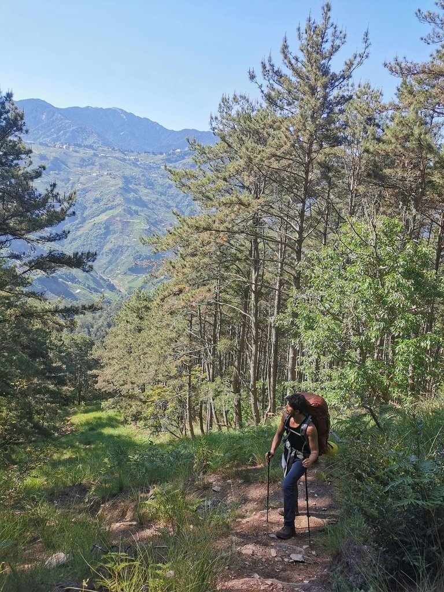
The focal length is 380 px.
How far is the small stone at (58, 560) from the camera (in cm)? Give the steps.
Edge pixels: (44, 563), (68, 556)
Real size ~ 20.4 cm
Size in pixels = sqrt((68 - 44)**2 + (563 - 556)**2) = 25 px
Distance = focal length * real size / size in pixels = 380 * 20.4 / 25 = 310.1 cm
